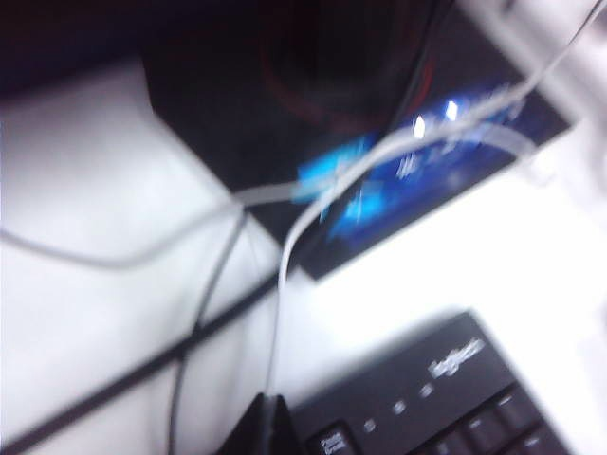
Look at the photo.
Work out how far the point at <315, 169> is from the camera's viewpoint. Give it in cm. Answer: approx. 26.2 cm
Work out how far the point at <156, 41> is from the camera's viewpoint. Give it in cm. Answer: approx. 29.4 cm
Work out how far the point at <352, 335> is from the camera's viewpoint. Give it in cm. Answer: approx. 22.8 cm
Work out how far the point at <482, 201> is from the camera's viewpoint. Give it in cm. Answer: approx. 27.9 cm
